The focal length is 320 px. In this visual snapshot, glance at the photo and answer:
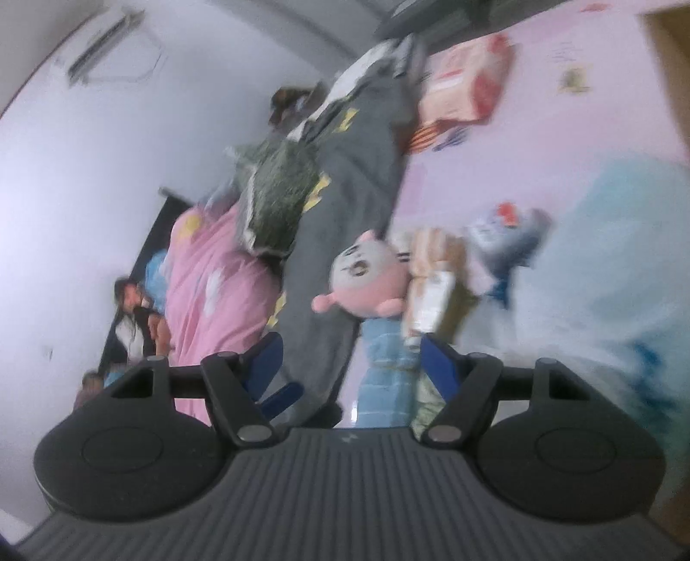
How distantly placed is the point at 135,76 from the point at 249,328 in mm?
3048

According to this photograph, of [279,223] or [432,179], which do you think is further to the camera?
[279,223]

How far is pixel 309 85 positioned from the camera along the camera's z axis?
286.7cm

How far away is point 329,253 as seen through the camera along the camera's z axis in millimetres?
488

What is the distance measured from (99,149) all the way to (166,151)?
0.63 m

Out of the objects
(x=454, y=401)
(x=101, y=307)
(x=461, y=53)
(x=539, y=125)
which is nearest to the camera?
(x=454, y=401)

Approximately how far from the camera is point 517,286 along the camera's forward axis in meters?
0.19

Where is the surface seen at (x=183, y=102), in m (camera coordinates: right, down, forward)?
(-1.564, -1.545, 2.390)

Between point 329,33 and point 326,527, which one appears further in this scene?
point 329,33

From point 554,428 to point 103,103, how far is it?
3.27 metres

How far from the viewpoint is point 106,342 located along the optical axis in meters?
1.91

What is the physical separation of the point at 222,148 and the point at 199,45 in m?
1.23

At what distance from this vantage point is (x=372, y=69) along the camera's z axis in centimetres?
64.5

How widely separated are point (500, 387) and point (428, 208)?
1.304 feet

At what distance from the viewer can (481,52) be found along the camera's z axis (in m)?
0.41

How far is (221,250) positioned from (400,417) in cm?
55.5

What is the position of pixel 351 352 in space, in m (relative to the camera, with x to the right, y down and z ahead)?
(-0.002, 0.112, 0.430)

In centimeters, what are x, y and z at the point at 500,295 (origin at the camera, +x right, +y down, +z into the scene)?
(13.1, 2.2, 26.5)

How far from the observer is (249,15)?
217.4 cm

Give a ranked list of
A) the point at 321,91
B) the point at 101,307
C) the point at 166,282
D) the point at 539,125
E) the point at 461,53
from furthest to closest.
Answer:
1. the point at 321,91
2. the point at 101,307
3. the point at 166,282
4. the point at 461,53
5. the point at 539,125

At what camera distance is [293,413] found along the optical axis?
40.8 centimetres

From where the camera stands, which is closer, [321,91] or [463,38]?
[463,38]

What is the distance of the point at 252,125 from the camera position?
2.83m
